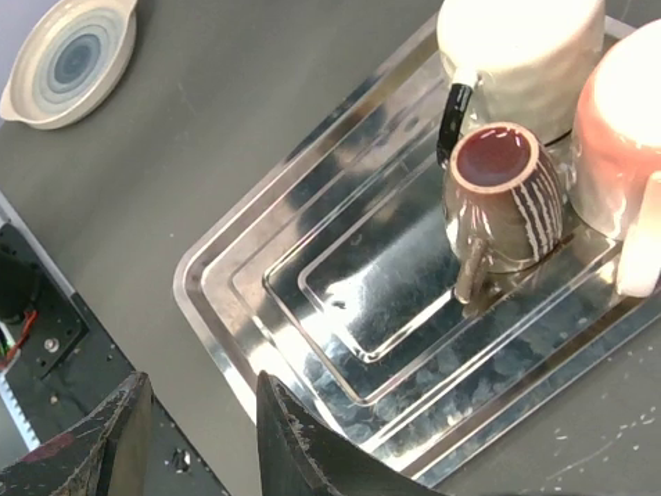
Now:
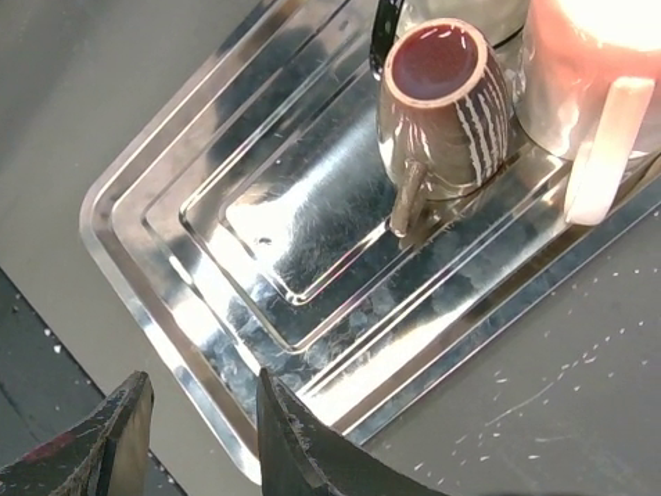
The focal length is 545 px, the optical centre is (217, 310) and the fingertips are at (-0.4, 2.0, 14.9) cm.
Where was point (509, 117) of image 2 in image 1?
[562, 202]
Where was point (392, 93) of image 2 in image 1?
[457, 181]
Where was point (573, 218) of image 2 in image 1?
[624, 290]
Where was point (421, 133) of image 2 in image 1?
[483, 214]
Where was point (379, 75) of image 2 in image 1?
[445, 166]
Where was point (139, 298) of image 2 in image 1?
[223, 350]
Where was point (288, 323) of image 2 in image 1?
[360, 378]
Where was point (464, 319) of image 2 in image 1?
[525, 379]
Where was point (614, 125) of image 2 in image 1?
[654, 212]
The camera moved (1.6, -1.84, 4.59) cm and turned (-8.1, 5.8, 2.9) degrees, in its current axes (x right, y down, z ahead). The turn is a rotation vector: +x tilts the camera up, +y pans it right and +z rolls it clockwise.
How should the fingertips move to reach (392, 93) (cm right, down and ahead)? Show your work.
Match in image 1: (457, 181)
Lens distortion: small
With the camera's turn undone = (457, 181) rotated by (8.1, -5.8, -2.9) degrees = (394, 92)
Disparity in x = 394 − 392 = 2 px, too small to triangulate
Estimated depth ≈ 23.5 cm
Right of the camera ≈ 7.6 cm
Down from the camera ≈ -9.5 cm
Offset = (right, down, depth) − fingertips = (7.6, -9.5, 23.5) − (-0.4, 2.0, 14.9) = (8.0, -11.5, 8.6) cm
Between the fingers? no
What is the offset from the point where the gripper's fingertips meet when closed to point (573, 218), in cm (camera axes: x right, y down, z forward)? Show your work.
Match in image 1: (624, 290)
Lens distortion: small
With the camera's turn undone = (624, 290) rotated by (8.1, -5.8, -2.9) degrees = (547, 197)
Disparity in x = 547 − 573 = -26 px
Pixels from centre = 547 − 217 = 330 px
Depth = (focal length × move right − pixels from centre × move ahead) / disparity = (545 × 1.6 − 330 × 4.59) / (-26) = (872 − 1514.7) / (-26) = -642.7 / (-26) = 24.7 cm
Right of the camera ≈ 16.3 cm
Down from the camera ≈ -4.2 cm
Offset = (right, down, depth) − fingertips = (16.3, -4.2, 24.7) − (-0.4, 2.0, 14.9) = (16.7, -6.2, 9.8) cm
Between the fingers? no
